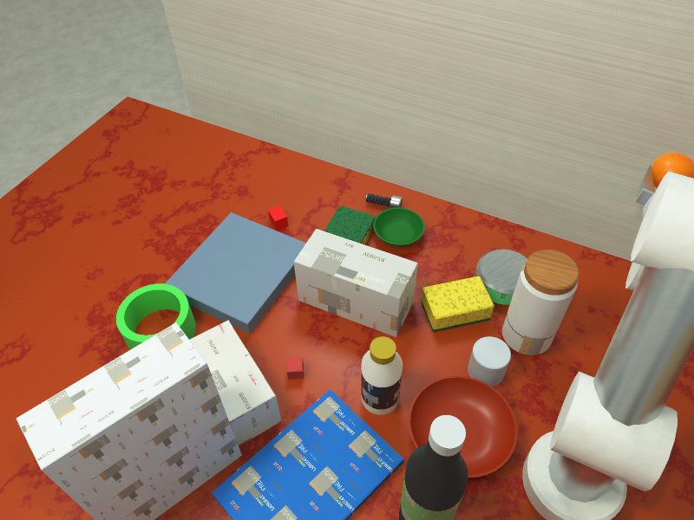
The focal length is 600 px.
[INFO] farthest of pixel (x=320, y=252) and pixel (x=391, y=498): pixel (x=320, y=252)
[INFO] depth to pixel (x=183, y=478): 67.5cm
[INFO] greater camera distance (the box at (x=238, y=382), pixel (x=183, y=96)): pixel (x=183, y=96)
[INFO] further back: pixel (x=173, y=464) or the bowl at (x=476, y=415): the bowl at (x=476, y=415)
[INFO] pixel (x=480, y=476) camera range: 68.8cm
